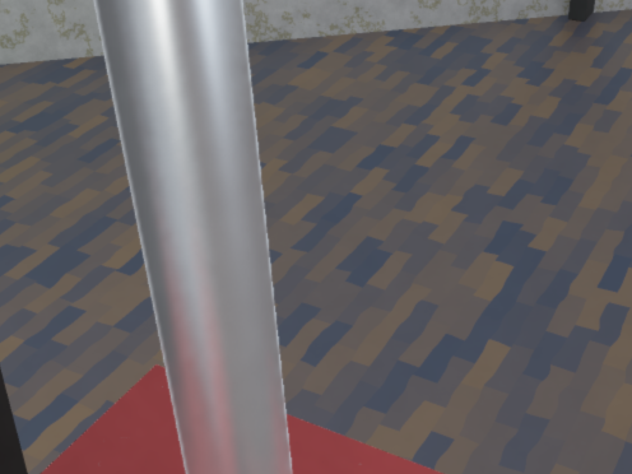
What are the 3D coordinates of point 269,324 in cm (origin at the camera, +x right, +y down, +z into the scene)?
(-1.8, 3.3, 37.7)

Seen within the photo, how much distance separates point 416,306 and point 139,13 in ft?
5.729

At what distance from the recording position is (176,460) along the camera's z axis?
2.644 feet

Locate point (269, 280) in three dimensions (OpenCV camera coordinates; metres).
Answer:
(-0.017, 0.017, 0.370)

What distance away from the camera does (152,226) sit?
1.114 ft

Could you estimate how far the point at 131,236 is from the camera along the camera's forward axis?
7.410ft

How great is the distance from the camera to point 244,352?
1.214 ft

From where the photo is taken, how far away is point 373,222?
2.282 meters

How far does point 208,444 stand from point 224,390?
3.1 centimetres

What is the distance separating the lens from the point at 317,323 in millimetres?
1967

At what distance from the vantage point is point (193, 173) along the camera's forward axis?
322 millimetres

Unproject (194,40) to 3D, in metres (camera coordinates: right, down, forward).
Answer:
(-0.037, -0.060, 0.296)

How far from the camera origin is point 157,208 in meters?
0.332

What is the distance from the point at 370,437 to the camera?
5.557ft
